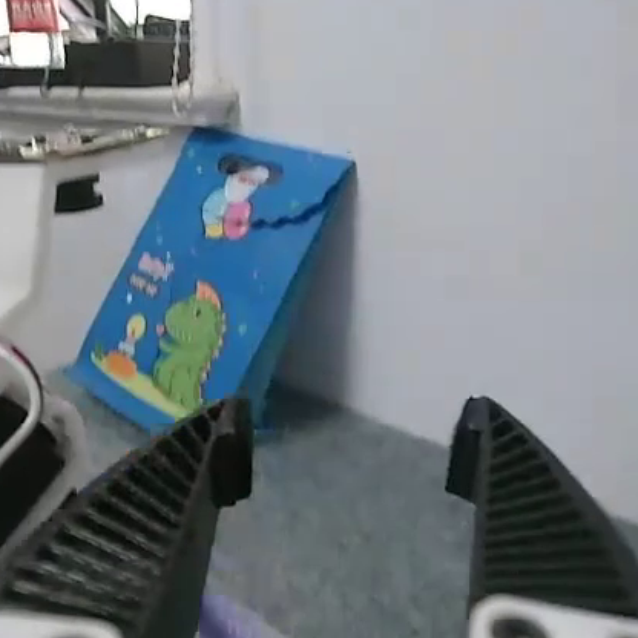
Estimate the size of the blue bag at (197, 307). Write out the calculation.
True span ≈ 25.7 cm
Endpoints: (154, 428), (257, 141)
Span in the image = √((257 - 154)² + (428 - 141)²) = 305 px
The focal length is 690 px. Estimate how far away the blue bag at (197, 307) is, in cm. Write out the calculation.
Distance from the camera = focal length · true span / span in the image = 690 · 25.7 / 305 = 58.1 cm
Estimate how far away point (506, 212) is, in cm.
47.6
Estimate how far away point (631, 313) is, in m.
0.435
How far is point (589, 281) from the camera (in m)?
0.448
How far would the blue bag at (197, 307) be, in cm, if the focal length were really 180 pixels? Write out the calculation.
Distance from the camera = focal length · true span / span in the image = 180 · 25.7 / 305 = 15.2 cm
